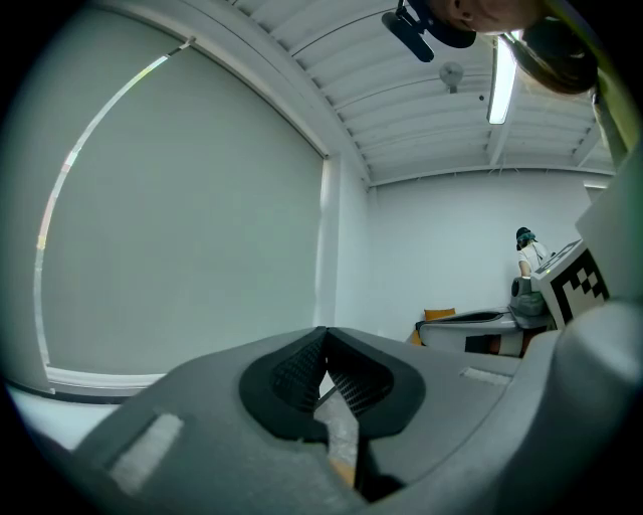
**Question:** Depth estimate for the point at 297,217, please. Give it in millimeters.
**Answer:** Its depth is about 1212 mm.

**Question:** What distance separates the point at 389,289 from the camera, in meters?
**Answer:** Its depth is about 2.004 m.

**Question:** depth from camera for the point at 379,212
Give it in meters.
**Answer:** 2.259 m.

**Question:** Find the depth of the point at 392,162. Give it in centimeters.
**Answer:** About 197.2 cm from the camera.

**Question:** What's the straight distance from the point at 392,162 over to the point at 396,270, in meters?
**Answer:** About 1.617 m, straight-line.

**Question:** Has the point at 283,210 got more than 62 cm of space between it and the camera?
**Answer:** Yep

